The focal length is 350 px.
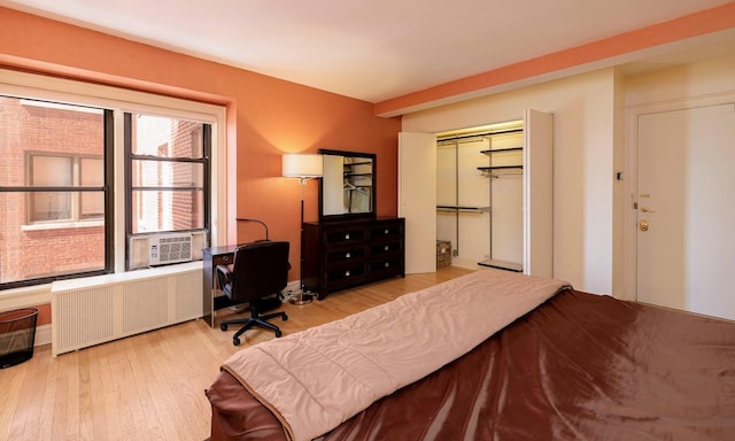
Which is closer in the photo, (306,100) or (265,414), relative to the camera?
(265,414)

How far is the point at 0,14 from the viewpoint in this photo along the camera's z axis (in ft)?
8.00

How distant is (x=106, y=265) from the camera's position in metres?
3.24

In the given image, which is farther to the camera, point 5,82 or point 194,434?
point 5,82

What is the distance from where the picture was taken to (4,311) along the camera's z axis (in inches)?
105

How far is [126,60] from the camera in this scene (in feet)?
9.68

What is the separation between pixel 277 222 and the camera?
160 inches

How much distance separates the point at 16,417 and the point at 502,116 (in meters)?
4.94

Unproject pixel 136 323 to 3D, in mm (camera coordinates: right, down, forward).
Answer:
(-1972, 876, 2969)

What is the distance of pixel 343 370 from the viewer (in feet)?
3.72

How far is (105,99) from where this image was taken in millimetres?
3062

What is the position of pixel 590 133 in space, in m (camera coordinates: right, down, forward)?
(2.32, -0.90, 3.61)

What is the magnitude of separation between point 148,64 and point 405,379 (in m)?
3.39

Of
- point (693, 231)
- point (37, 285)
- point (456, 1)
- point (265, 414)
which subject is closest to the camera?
point (265, 414)

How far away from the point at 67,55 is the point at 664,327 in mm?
4202

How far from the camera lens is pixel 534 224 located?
363 centimetres

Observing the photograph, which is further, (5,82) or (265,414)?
(5,82)

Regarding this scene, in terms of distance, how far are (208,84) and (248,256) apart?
1.85 meters

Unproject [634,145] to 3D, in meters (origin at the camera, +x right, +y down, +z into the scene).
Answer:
(2.86, -0.81, 3.73)

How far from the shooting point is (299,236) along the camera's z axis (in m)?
4.27

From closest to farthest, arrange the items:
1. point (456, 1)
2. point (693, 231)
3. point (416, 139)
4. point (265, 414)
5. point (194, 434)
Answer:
point (265, 414) → point (194, 434) → point (456, 1) → point (693, 231) → point (416, 139)

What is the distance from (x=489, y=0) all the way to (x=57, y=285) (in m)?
3.85

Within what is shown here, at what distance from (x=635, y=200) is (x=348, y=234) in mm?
3197
